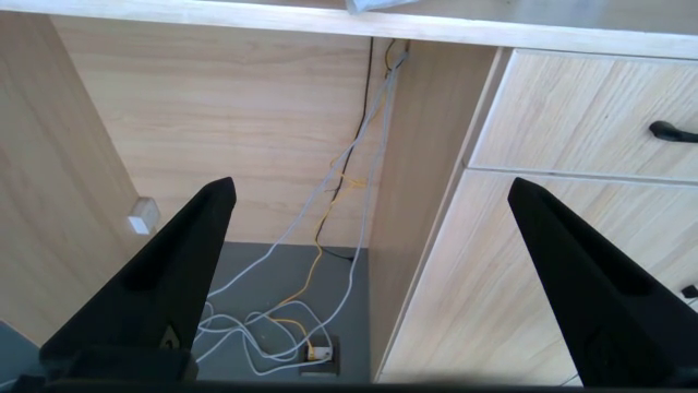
> Guess how far the spot at pixel 197,230 is from the lens. A rough figure will do. Don't use digits.
Ten centimetres.
> Guess how far the spot at pixel 289,307 is from the lens. A rough figure will do. Don't use digits.
One hundred fourteen centimetres.
> Guess how far the spot at pixel 592,62 is from the lens. A rough figure will do. Don't use digits.
Twenty-nine centimetres.
> Guess how far the spot at pixel 115,249 is from the lens. A rough figure will do. Don't use digits.
One hundred two centimetres.
> Guess how far the spot at pixel 146,268 is from the lens. A rough figure will do. Don't use digits.
Nine centimetres.
> Guess how far the spot at pixel 38,255 is from the lens. A rough figure will do. Don't use digits.
Seventy-seven centimetres.
> Judge whether the spot at pixel 493,236 lies more than 70 centimetres away from the camera. (Y/N)
N.
